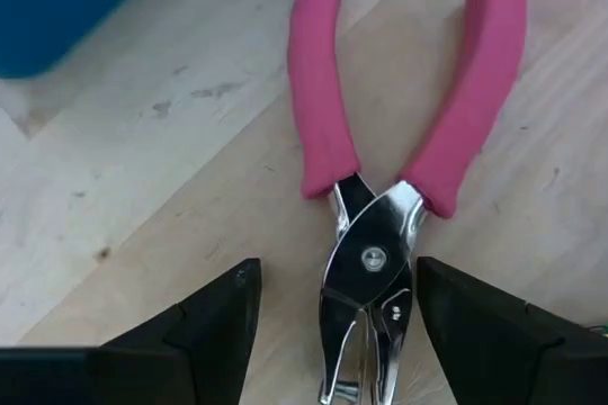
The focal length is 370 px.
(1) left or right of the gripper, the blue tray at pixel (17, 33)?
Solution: Left
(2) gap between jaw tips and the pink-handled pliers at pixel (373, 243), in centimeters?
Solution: ~1.6 cm
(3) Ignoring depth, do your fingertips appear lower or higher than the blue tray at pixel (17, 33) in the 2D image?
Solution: Lower
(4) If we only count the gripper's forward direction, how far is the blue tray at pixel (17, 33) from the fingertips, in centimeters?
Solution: ~1.5 cm
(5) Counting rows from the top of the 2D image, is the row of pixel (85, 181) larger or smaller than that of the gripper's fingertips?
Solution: Smaller
